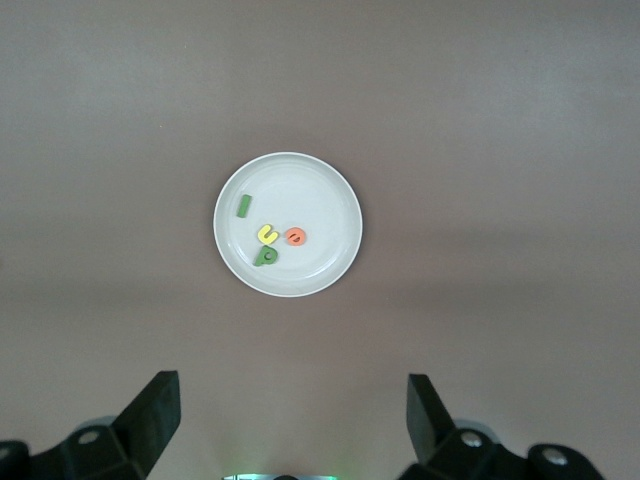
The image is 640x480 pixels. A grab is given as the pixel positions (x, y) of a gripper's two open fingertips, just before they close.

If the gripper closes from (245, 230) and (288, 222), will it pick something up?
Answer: Yes

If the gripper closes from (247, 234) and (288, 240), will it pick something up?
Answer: Yes

